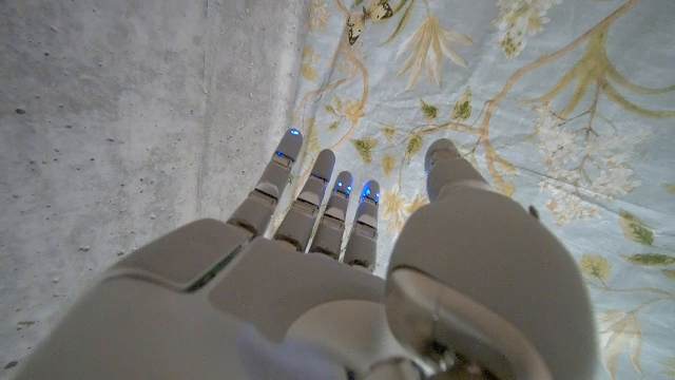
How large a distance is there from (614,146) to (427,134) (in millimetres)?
223

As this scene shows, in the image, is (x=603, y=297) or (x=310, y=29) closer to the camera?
(x=603, y=297)

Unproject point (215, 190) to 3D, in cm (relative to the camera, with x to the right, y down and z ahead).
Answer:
(-24.1, -1.4, 44.9)

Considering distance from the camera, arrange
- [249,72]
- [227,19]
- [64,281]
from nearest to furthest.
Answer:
[64,281]
[227,19]
[249,72]

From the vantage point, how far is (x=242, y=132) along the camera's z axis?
46.0cm

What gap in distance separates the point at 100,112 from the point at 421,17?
45.0 centimetres

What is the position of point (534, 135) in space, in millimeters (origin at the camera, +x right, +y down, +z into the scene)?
(268, -81, 327)

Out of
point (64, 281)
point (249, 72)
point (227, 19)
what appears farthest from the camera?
point (249, 72)

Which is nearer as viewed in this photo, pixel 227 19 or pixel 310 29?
pixel 227 19

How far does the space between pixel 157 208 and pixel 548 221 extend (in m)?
0.585

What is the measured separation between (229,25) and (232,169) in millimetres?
225

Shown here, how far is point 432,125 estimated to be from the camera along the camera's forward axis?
1.257 ft

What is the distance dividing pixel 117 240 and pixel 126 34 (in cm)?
24.8

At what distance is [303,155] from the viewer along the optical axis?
1.681 ft

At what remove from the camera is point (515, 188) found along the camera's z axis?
13.63 inches

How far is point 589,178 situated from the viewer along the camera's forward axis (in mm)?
309

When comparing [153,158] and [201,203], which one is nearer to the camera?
[153,158]

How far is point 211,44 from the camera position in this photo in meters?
0.358

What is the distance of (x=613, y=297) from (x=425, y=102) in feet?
1.173

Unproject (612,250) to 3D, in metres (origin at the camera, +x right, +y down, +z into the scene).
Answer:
(0.357, 0.064, 0.310)

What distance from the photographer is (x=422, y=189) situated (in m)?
0.407

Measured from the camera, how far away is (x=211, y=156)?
419 millimetres

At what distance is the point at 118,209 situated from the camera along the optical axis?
0.324 meters
